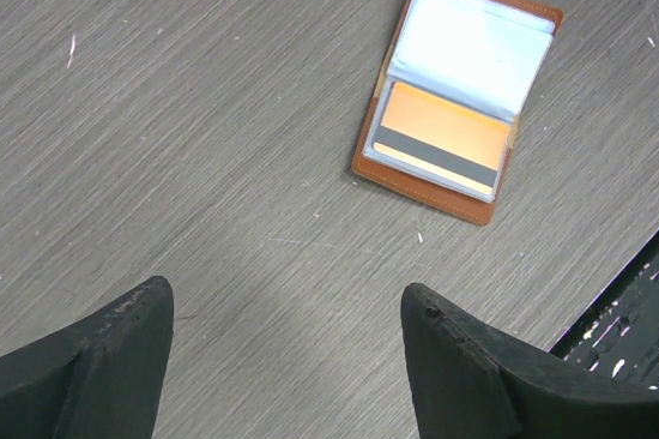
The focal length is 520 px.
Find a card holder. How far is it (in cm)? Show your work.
Position in the image: (443, 168)
Edges: (386, 55), (522, 103)
Apparent size = √((522 - 386)² + (103 - 55)²) = 144 px
True size ≈ 9.8 cm
Distance = focal length · true size / apparent size = 520 · 9.8 / 144 = 35.4 cm
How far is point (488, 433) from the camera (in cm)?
8.0
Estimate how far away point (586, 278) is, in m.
0.35
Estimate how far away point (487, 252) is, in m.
0.35
